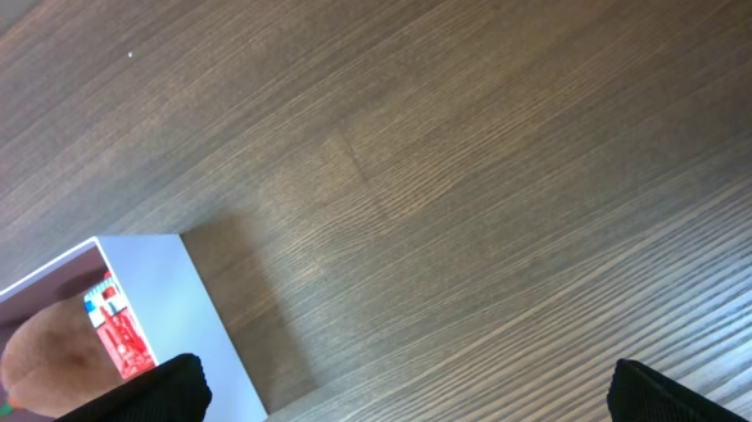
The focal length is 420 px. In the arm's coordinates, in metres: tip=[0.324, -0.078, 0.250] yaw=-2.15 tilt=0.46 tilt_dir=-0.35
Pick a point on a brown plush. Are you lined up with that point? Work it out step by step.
Brown plush: pixel (58, 371)
Spot straight below the gripper: (443, 270)
Gap right in the picture ≈ -0.294 m
Gap up in the picture ≈ -0.076 m
Picture right, in the arm's axes = (cos(yaw), sin(yaw)) = (cos(-2.15), sin(-2.15)) = (-0.547, -0.837)
Picture up, in the arm's axes = (-sin(yaw), cos(yaw)) = (0.837, -0.547)
Move = gap right · picture right + gap up · picture up = -0.294 · (-0.547, -0.837) + (-0.076) · (0.837, -0.547) = (0.097, 0.288) m
Target = tip + move = (0.324, -0.078) + (0.097, 0.288) = (0.421, 0.210) m
Distance to move = √(0.097² + 0.288²) = 0.304 m
Lined up (within 0.02 m)? 0.304 ≥ 0.02, so no
